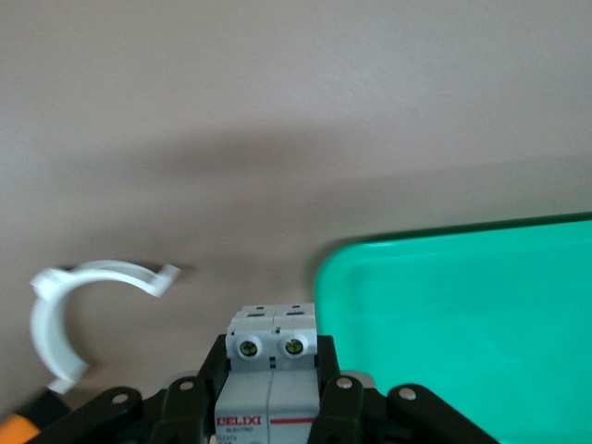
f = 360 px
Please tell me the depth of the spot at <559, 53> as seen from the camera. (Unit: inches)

9.4 in or so.

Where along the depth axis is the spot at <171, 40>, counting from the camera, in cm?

The spot at <171, 40> sits about 24.2 cm away.

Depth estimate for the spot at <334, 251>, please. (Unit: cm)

28.3 cm or so.

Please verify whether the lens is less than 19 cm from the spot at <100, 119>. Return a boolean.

False

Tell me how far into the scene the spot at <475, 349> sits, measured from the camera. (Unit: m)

The depth is 0.303 m.

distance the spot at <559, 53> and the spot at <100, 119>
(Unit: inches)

Best guess: 12.7 in.

